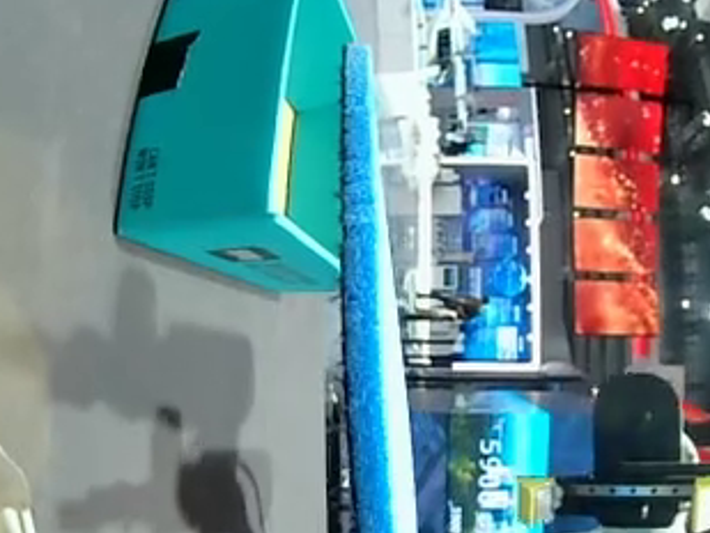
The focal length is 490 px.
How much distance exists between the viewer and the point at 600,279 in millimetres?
6067

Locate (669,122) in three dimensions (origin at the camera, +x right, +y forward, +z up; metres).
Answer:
(4.366, 5.798, 2.346)

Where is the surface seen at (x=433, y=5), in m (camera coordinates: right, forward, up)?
(0.749, 4.943, 3.021)

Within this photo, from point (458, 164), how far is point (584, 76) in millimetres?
2336

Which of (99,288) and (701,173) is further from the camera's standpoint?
(701,173)

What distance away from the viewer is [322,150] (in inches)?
28.82

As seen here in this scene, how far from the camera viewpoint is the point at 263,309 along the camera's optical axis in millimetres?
662

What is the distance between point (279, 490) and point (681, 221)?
6986mm

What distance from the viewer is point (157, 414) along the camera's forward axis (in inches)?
15.95

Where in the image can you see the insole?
(375, 396)

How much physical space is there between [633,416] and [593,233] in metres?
6.627

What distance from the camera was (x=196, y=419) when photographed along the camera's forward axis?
1.542 ft

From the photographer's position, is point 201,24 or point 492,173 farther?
point 492,173

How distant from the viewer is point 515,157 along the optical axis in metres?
6.424

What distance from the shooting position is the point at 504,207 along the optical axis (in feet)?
21.167

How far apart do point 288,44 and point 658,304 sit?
6925 mm

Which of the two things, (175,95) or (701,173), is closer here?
(175,95)

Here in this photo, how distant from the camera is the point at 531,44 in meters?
6.374
